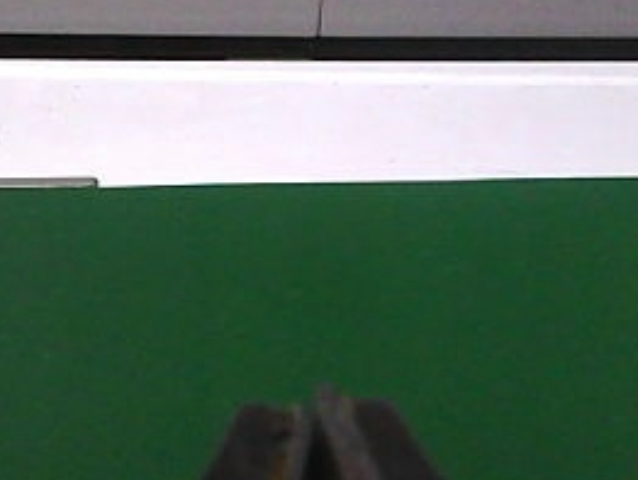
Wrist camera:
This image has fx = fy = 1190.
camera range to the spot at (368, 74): 60.2 centimeters
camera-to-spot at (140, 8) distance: 58.4 centimeters
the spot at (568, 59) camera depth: 62.8 centimeters
